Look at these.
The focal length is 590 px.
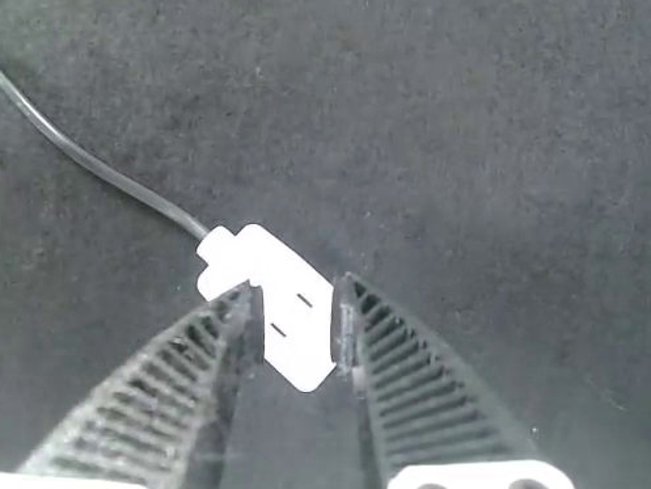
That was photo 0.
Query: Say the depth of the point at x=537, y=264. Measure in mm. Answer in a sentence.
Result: The point at x=537, y=264 sits 201 millimeters from the camera.
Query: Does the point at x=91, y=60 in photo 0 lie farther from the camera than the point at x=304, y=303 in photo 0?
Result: yes
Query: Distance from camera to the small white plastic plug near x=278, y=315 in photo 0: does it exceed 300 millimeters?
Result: no
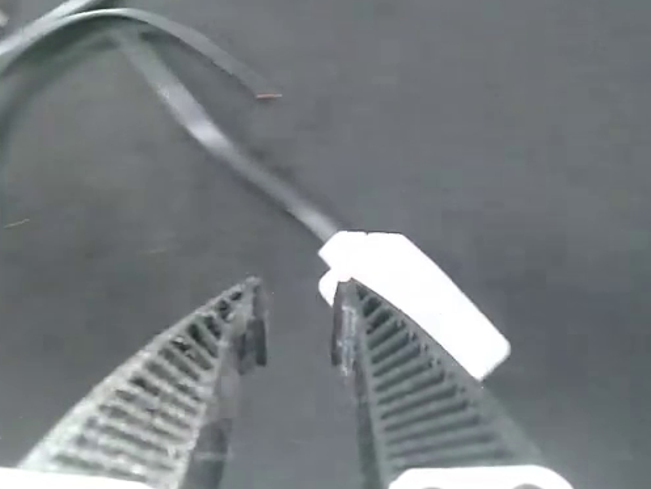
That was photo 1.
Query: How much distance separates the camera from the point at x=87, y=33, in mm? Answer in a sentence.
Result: The camera is separated from the point at x=87, y=33 by 214 millimeters.
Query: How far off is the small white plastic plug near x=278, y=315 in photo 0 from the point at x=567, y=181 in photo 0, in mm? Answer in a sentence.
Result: The point at x=567, y=181 in photo 0 and the small white plastic plug near x=278, y=315 in photo 0 sit about 109 millimeters from each other.
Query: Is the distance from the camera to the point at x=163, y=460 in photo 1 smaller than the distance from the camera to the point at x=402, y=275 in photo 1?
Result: yes
